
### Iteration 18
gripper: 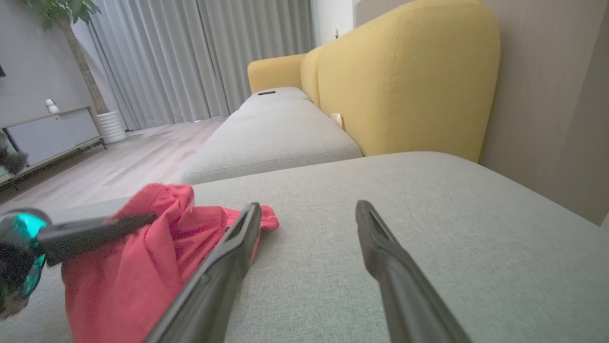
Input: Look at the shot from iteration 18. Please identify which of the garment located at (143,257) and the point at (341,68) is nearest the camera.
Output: The garment located at (143,257).
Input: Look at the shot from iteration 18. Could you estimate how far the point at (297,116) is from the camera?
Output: 1.01 m.

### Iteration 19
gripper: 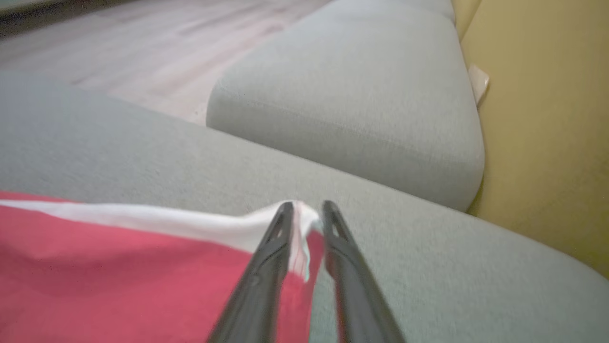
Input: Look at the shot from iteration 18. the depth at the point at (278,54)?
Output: 3.44 m.
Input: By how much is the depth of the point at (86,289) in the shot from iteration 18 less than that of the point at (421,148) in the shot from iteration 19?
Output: 0.18 m.
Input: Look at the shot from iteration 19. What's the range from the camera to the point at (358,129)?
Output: 0.36 m.
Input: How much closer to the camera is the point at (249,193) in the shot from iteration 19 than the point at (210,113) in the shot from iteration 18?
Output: 3.47 m.
